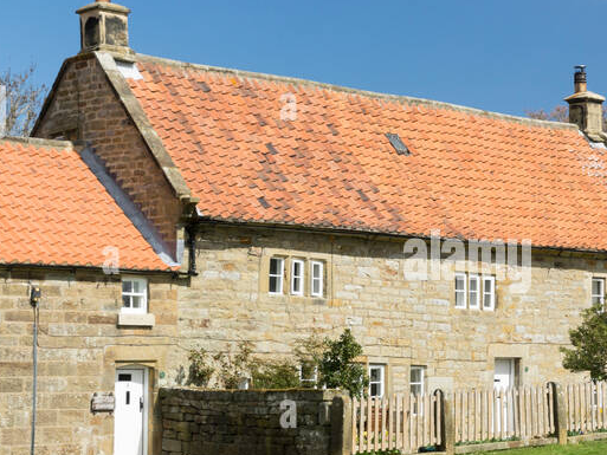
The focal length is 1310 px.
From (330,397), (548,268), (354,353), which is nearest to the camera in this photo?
(330,397)

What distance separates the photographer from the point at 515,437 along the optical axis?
25.4 meters

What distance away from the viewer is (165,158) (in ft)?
86.8

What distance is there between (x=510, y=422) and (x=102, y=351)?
7.93 meters

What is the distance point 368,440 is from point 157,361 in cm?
467

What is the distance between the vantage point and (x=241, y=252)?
26.7 m

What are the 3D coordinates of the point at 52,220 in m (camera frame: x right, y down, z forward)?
(-4.60, -0.11, 25.11)

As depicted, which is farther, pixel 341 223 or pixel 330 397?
pixel 341 223

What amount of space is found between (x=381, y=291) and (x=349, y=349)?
3.00 metres

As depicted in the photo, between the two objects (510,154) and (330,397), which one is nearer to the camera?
(330,397)

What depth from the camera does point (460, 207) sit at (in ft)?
99.1

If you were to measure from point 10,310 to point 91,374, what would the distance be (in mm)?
1947

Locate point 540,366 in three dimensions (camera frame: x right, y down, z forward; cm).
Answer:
(558, 329, 3052)

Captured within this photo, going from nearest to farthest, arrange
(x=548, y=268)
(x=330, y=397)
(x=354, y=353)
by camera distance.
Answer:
(x=330, y=397) → (x=354, y=353) → (x=548, y=268)

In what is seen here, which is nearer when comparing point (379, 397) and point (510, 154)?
point (379, 397)

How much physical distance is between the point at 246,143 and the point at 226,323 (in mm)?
4540

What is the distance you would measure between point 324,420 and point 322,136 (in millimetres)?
10044

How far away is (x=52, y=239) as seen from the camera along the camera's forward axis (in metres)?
24.5

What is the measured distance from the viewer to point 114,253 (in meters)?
24.8

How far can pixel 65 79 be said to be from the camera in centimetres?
2955

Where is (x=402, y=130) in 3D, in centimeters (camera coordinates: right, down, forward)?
(243, -236, 3213)

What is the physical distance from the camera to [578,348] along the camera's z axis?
30.4 m

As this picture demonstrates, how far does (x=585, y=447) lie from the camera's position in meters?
24.9
